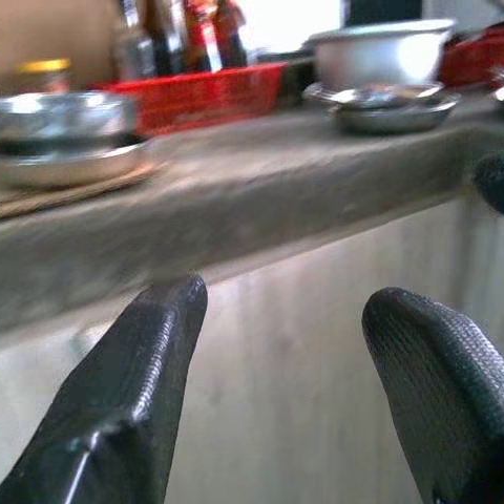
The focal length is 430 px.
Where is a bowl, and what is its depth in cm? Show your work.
Pixel: (393, 53)
Edge pixels: (317, 60), (441, 50)
Apparent size = sqrt((441 - 317)^2 + (60 - 50)^2) = 124 px
True size ≈ 19.6 cm
Depth = focal length * true size / apparent size = 430 * 19.6 / 124 = 68.0 cm
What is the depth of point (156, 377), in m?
0.062
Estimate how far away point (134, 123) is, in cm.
42.2
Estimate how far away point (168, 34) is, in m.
0.667
